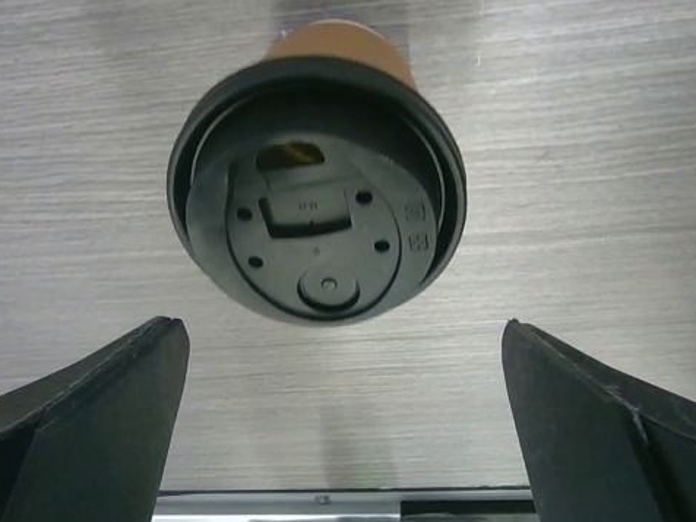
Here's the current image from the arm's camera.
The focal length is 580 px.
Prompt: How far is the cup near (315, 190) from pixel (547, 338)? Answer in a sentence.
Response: It comes to 7.1 cm.

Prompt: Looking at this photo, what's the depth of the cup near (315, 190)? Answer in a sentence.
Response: That's 15.5 cm.

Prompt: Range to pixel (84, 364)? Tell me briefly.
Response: Looks like 10.9 cm.

